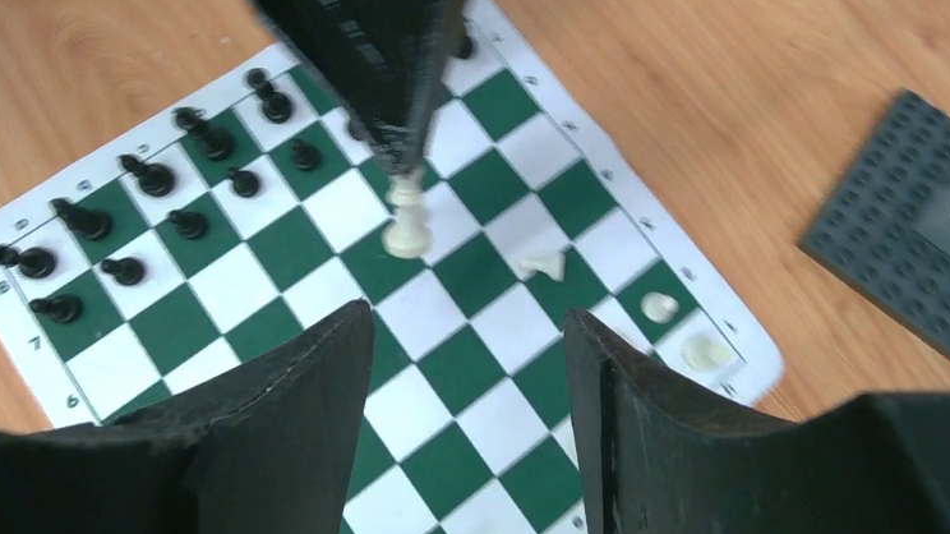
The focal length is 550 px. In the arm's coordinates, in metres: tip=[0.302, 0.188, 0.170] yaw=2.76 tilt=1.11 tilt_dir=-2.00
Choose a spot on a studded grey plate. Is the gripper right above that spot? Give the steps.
Studded grey plate: pixel (923, 253)
Spot straight below the gripper: (456, 348)
Error right in the image ≈ 0.271 m
Error up in the image ≈ 0.054 m
Image right, in the arm's axes = (cos(yaw), sin(yaw)) = (cos(2.76), sin(2.76)) = (-0.928, 0.372)
Image up, in the arm's axes = (-sin(yaw), cos(yaw)) = (-0.372, -0.928)
Move = error right * image right + error up * image up = 0.271 * (-0.928, 0.372) + 0.054 * (-0.372, -0.928) = (-0.272, 0.051) m
New position = tip + move = (0.302, 0.188) + (-0.272, 0.051) = (0.030, 0.239) m
Distance to move = sqrt((-0.272)^2 + 0.051^2) = 0.277 m
Lined up (within 0.02 m)? 0.277 >= 0.02, so no
